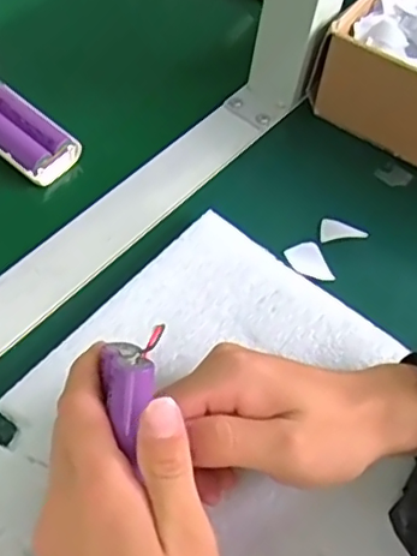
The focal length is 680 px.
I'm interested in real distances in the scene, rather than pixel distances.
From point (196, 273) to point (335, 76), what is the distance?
0.181 m

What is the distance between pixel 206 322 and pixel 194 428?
4.27 inches

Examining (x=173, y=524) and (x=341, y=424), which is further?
(x=341, y=424)

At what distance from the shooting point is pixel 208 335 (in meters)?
0.387

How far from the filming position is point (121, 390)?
27.9 centimetres

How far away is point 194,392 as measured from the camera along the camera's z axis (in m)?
0.296

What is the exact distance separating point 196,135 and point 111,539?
0.307 m

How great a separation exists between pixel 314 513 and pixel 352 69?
0.938 feet

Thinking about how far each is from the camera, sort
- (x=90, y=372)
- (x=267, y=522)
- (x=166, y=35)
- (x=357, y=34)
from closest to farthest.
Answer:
(x=90, y=372)
(x=267, y=522)
(x=357, y=34)
(x=166, y=35)

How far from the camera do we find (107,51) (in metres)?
0.700

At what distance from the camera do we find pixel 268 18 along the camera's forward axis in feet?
1.548

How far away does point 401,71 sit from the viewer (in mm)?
438

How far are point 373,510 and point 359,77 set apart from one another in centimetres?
27.7

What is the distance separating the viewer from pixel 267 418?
0.291m

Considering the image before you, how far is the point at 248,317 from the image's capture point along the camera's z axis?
394 millimetres

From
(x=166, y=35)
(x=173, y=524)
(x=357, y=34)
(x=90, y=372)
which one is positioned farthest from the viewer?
(x=166, y=35)

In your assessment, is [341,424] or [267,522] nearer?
[341,424]

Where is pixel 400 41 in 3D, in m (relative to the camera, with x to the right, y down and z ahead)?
(0.131, -0.162, 0.467)

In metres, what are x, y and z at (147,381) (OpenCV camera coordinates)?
(-0.025, 0.042, 0.278)

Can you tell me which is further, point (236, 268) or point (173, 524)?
point (236, 268)

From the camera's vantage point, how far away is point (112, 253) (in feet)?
1.372

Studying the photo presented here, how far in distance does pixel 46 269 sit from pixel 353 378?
0.192 metres

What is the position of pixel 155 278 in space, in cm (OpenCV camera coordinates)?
(-3.1, 0.0, 40.2)
